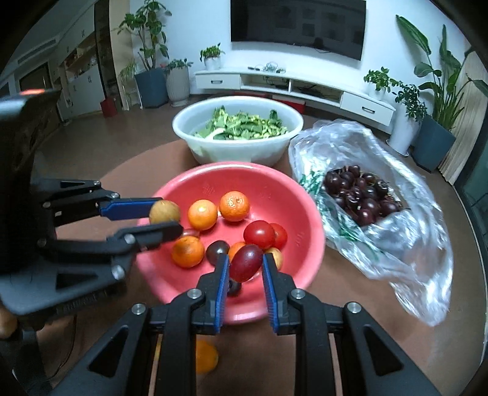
<question>If you stood opposite the camera facing the lens, which side is the round tan-brown fruit located at (x=164, y=211) on, left or right?</question>
<answer>Right</answer>
<question>From the camera's view, which of right or left makes the statement 'the dark red oval fruit located at (x=245, y=263) lies to the ___ of the round tan-brown fruit located at (x=164, y=211)' untrue?</question>
<answer>Left</answer>
